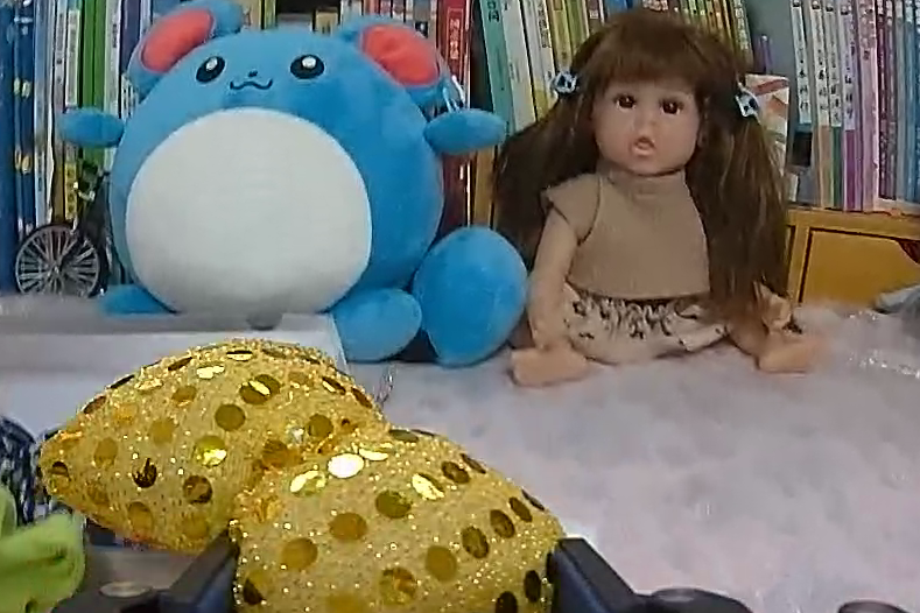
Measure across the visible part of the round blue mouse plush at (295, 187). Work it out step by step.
Real span ≈ 16.7 cm
Edge pixels: (278, 316), (317, 33)
Span in pixels = √((317 − 278)² + (316 − 33)²) = 286 px
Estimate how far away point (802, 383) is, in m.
0.50
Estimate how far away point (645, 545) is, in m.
0.33
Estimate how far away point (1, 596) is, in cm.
20.8
